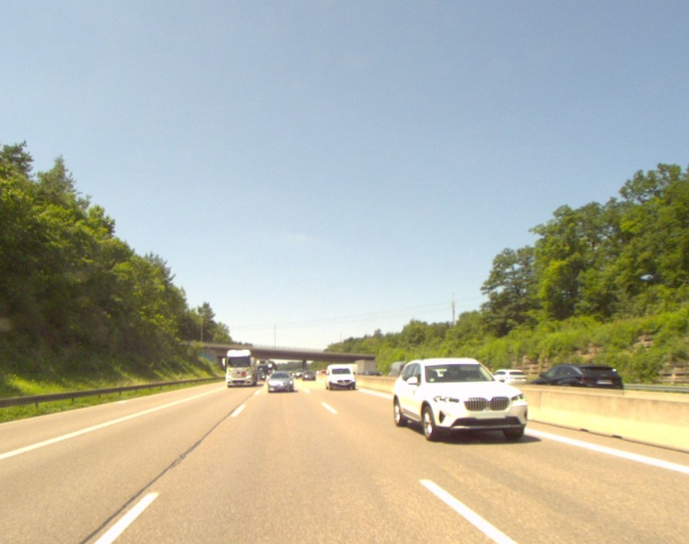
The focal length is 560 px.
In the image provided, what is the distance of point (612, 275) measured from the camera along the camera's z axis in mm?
78218

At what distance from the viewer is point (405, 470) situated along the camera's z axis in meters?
8.49

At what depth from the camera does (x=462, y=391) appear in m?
12.6

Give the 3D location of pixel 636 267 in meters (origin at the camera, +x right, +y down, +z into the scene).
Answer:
(35.04, 0.38, 75.06)

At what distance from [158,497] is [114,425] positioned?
1087 cm

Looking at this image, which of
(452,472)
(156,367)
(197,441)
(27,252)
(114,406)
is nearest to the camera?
(452,472)

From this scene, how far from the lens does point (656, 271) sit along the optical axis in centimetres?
7135

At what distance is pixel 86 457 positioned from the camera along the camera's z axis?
9.99m

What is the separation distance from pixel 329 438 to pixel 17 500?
23.4 feet

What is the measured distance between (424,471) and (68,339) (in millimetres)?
43132

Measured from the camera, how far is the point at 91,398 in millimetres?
26759

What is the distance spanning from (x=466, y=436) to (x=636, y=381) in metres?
8.51

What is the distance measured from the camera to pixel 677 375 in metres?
44.3

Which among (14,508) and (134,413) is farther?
(134,413)

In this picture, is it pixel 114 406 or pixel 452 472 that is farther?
pixel 114 406

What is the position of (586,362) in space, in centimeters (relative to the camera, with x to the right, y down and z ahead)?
(2273, 927, 5627)

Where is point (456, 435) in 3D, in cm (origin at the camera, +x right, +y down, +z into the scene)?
(248, 380, 1269)

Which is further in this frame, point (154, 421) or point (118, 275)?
point (118, 275)

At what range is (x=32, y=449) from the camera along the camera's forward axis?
36.5 ft

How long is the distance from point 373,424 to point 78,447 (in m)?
7.95

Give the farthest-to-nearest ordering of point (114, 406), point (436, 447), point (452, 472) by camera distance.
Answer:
point (114, 406)
point (436, 447)
point (452, 472)

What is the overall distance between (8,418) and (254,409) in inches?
356

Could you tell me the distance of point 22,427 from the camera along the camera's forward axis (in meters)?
15.9
